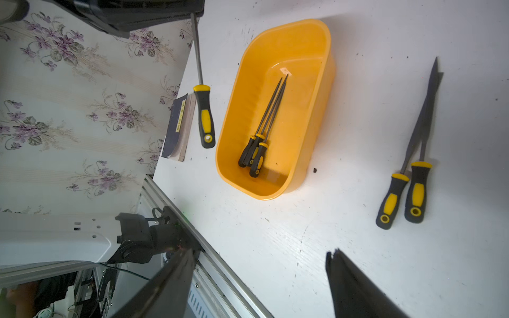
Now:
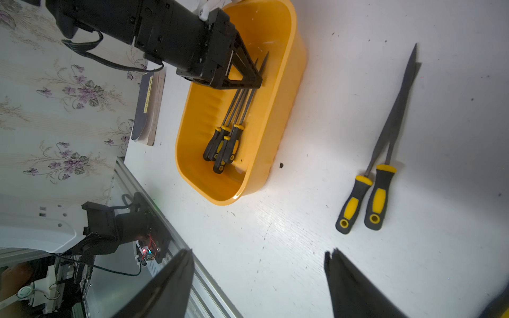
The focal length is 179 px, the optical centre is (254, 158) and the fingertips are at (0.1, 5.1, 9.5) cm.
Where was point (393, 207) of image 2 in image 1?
[432, 200]
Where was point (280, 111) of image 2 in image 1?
[315, 119]
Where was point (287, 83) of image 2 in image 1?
[322, 94]
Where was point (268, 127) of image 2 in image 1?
[307, 132]
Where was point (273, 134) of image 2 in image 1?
[310, 140]
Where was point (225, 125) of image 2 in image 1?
[259, 133]
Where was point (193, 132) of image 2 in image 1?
[231, 140]
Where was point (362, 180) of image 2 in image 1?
[398, 177]
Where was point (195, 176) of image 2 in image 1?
[234, 179]
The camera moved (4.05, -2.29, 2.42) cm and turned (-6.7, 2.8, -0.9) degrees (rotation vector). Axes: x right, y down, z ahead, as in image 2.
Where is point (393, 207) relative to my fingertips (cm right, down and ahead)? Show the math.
Match in image 1: (432, 200)
Lens distortion: small
With the camera's turn undone = (432, 200) rotated by (6.7, -2.8, 0.9) degrees = (412, 180)
Shift in y = 180 - 207 = -27 px
Pixels from centre = 180 - 158 = 22 px
Depth = (focal length * move down - pixels from centre * move ahead) / shift = (179 * (-2.29) - 22 * 2.42) / (-27) = (-409.91 - 53.24) / (-27) = -463.15 / (-27) = 17.2 cm
Right of the camera ~ 13.4 cm
Down from the camera ~ 4.4 cm
Offset = (right, down, depth) - fingertips = (13.4, 4.4, 17.2) - (0.1, 5.1, 9.5) = (13.3, -0.7, 7.7) cm
Between the fingers? no
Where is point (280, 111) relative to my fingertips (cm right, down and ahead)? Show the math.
Match in image 1: (315, 119)
Lens distortion: small
With the camera's turn undone = (315, 119) rotated by (6.7, -2.8, 0.9) degrees = (308, 98)
Shift in x = 308 - 280 = 28 px
Pixels from centre = 308 - 254 = 54 px
Depth = (focal length * move right - pixels from centre * move ahead) / shift = (179 * 4.05 - 54 * 2.42) / 28 = (724.95 - 130.68) / 28 = 594.27 / 28 = 21.2 cm
Right of the camera ~ 3.1 cm
Down from the camera ~ -5.2 cm
Offset = (right, down, depth) - fingertips = (3.1, -5.2, 21.2) - (0.1, 5.1, 9.5) = (3.0, -10.3, 11.7) cm
Between the fingers? no
